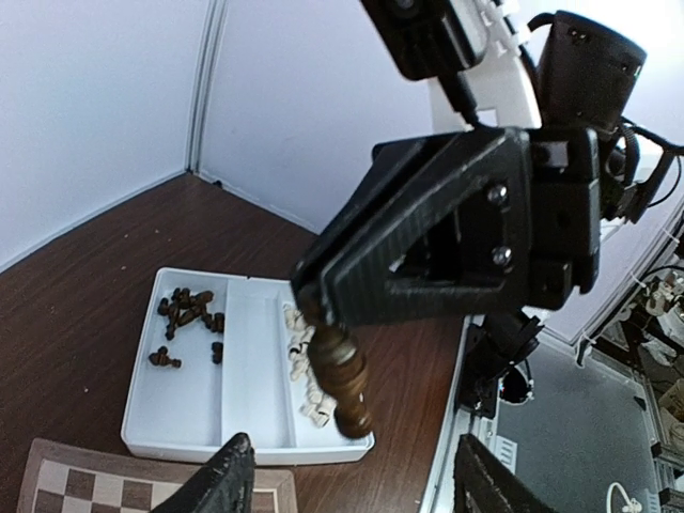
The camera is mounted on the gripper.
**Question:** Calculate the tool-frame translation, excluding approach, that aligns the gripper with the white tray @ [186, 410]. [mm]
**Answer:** 195 left; 216 down

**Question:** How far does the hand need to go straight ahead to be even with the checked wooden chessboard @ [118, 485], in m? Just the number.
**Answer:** 0.080

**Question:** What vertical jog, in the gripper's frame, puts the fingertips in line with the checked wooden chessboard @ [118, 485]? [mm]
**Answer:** 212 down

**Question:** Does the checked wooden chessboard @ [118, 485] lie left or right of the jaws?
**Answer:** left

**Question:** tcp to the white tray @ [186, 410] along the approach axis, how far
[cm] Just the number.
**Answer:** 20.0

